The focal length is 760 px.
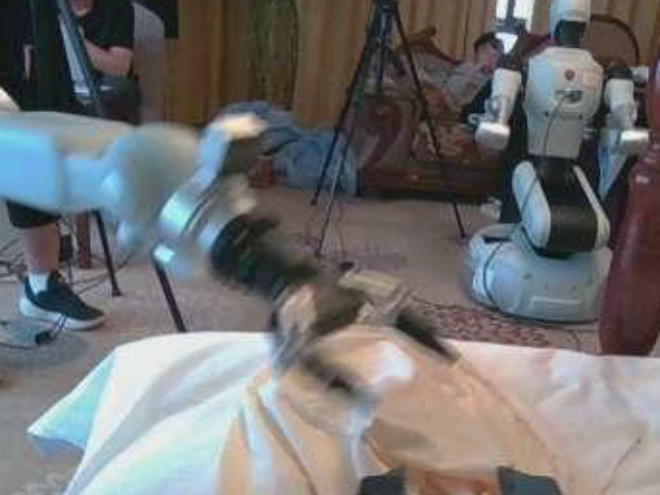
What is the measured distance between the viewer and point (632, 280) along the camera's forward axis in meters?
1.071

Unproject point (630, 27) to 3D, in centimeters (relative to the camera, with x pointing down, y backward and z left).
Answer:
(-141.6, -480.3, -193.7)

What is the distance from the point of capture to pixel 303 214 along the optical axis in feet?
12.269

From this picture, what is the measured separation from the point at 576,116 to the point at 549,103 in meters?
0.117

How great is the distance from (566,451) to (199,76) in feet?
14.650

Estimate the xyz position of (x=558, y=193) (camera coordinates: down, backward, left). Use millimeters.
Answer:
(-195, -2672, -827)

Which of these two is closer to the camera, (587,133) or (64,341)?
(64,341)

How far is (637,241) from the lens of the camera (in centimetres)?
106.5

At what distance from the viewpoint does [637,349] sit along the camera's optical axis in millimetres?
1095

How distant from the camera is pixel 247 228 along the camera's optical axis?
0.608m

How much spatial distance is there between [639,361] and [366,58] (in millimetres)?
2674

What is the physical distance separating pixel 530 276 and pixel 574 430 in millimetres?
1885

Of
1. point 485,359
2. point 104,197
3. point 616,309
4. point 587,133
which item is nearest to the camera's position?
point 104,197

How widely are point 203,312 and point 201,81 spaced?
2.623 meters

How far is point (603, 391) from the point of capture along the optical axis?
840 millimetres

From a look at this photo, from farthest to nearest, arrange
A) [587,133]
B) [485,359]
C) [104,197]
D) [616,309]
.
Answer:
[587,133] > [616,309] > [485,359] > [104,197]

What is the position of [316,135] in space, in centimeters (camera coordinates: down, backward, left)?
(-62.1, -436.4, 6.3)

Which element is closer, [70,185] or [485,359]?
[70,185]

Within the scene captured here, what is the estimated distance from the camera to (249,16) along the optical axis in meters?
4.765

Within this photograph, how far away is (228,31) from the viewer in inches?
189.12

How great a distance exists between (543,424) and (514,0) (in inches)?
182.33

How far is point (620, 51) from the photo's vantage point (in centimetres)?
465.6
